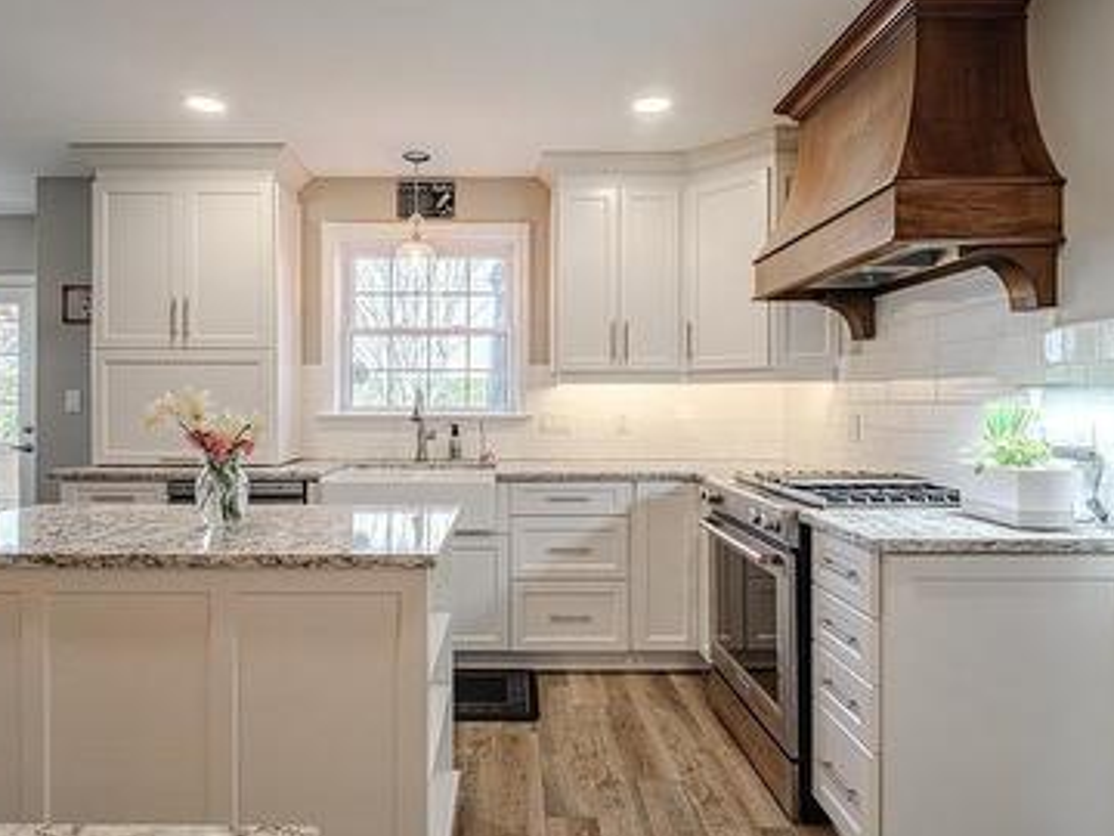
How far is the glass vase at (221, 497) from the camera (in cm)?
238.5
